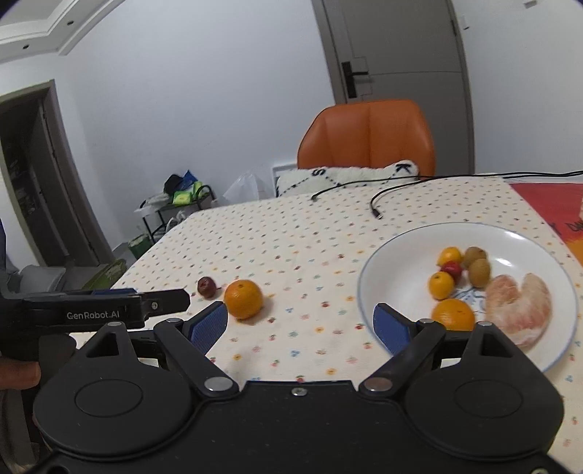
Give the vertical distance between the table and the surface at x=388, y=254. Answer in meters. 0.03
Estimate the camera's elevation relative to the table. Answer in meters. 0.19
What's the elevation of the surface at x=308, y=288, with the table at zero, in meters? 0.00
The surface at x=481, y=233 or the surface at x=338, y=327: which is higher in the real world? surface at x=481, y=233
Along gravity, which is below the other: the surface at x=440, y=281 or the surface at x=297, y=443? surface at x=440, y=281
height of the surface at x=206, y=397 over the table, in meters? 0.14
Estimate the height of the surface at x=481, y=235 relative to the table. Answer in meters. 0.03
